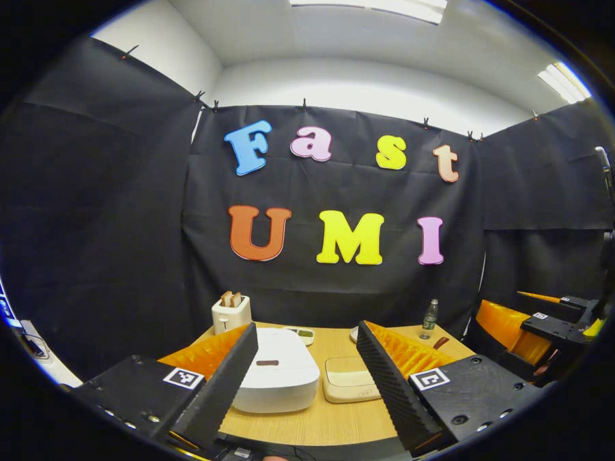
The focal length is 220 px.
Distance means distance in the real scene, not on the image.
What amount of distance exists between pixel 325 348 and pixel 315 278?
389 mm

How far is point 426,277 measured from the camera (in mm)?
975

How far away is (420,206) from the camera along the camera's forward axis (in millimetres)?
1006

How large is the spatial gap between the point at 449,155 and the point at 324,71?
3.382ft

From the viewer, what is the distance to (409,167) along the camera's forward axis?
1022 millimetres

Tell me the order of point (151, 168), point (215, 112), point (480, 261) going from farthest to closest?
point (215, 112)
point (480, 261)
point (151, 168)

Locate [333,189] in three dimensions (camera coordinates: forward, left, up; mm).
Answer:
(1040, -125, 229)

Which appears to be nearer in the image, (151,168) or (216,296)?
(151,168)

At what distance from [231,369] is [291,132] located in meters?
1.180

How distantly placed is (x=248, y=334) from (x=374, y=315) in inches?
40.18

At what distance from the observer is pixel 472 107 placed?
1009mm

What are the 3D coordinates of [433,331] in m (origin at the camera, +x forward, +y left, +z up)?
(0.745, -0.548, -0.507)

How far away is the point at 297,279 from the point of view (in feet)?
3.275

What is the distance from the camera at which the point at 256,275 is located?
0.992 metres

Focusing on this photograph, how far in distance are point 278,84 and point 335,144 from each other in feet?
2.193

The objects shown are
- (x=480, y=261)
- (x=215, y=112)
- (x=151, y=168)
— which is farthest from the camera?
(x=215, y=112)

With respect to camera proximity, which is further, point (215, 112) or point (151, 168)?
point (215, 112)

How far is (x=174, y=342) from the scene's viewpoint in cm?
77.9

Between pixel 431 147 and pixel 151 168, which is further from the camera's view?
pixel 431 147

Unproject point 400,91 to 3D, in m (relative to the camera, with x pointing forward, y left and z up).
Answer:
(1.054, -0.592, 1.040)

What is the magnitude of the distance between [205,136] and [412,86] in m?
1.389

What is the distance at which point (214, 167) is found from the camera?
1.005 metres

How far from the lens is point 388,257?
1.005 metres
